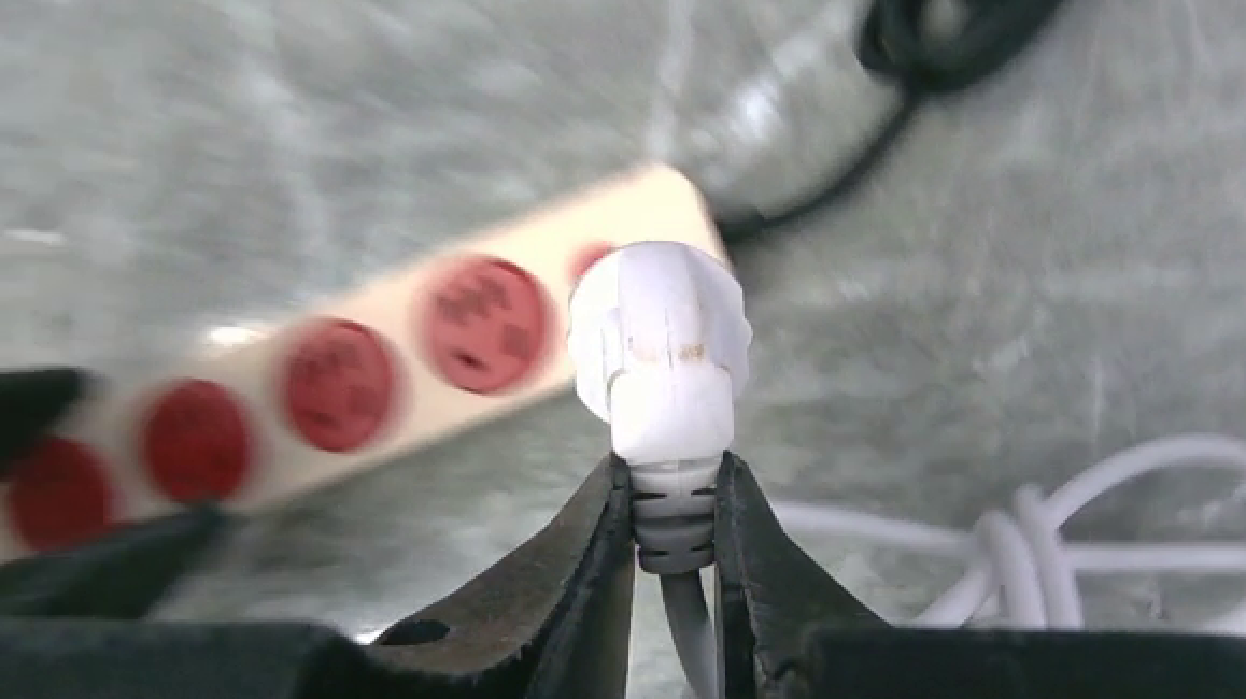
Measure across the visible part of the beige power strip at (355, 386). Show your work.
Physical size ≈ 4.7 cm
Opposite edges: (321, 306), (387, 461)
Apparent size = √((387 - 321)² + (461 - 306)²) = 168 px
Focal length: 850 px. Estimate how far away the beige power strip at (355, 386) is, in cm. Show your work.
Depth = focal length · physical size / apparent size = 850 · 4.7 / 168 = 23.8 cm
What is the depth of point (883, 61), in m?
0.23
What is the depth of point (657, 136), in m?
0.25
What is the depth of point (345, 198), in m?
0.26
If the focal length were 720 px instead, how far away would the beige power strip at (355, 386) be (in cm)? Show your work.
Depth = focal length · physical size / apparent size = 720 · 4.7 / 168 = 20.1 cm
